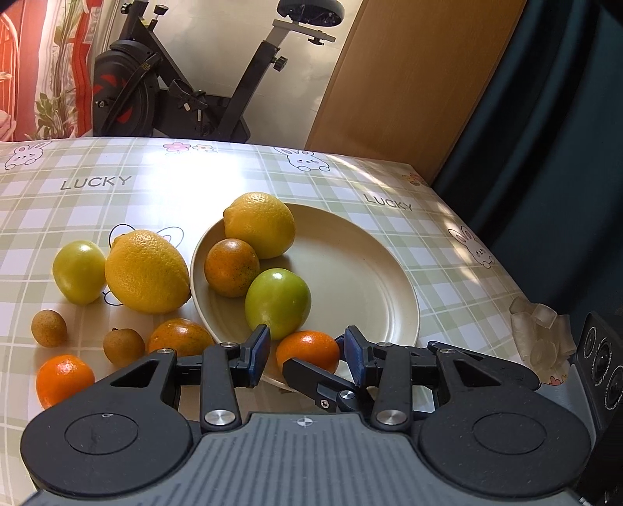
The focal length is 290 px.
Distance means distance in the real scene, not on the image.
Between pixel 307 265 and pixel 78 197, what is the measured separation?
26.3 centimetres

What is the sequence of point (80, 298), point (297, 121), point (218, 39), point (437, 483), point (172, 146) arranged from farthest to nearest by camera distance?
point (297, 121) → point (218, 39) → point (172, 146) → point (80, 298) → point (437, 483)

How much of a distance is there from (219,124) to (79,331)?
0.95 m

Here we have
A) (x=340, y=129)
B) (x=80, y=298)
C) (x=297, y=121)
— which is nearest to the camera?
(x=80, y=298)

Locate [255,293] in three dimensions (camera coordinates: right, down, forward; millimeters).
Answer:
(-32, 20, 187)

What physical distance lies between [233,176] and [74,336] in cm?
26.6

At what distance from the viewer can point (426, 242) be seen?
38.5 cm

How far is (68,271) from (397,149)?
647 mm

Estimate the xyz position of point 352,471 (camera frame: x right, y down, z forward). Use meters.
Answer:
(0.009, 0.039, 0.044)

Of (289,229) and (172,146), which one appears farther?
(172,146)

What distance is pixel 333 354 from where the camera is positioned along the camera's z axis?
175 millimetres

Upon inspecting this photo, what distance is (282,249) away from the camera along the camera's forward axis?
24.4cm

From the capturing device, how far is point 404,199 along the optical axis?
46.1 cm

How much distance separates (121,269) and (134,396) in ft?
0.40

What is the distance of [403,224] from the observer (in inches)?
15.56

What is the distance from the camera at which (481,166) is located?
522 millimetres

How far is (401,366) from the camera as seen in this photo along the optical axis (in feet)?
0.28

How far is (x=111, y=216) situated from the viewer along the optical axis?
0.24m

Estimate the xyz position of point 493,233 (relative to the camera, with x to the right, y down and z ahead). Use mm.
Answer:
(377, -58, 492)

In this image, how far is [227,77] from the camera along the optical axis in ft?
3.53

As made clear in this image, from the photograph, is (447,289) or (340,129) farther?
(340,129)

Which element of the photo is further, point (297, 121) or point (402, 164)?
point (297, 121)

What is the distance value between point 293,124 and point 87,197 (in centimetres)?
120.1
